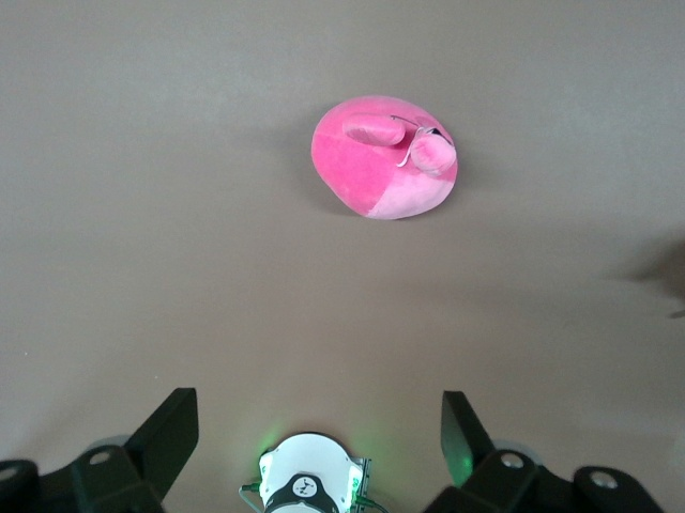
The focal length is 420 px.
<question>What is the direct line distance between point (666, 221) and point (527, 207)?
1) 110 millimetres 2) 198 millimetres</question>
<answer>2</answer>
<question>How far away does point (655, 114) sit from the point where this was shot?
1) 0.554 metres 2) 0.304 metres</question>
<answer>1</answer>
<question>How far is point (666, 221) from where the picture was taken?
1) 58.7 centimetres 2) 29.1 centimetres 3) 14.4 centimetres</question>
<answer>1</answer>
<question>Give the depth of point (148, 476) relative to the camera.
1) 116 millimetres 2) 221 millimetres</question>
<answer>1</answer>
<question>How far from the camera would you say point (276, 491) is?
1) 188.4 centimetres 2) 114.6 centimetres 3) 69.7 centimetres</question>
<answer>3</answer>
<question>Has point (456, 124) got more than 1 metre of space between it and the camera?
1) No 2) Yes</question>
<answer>1</answer>
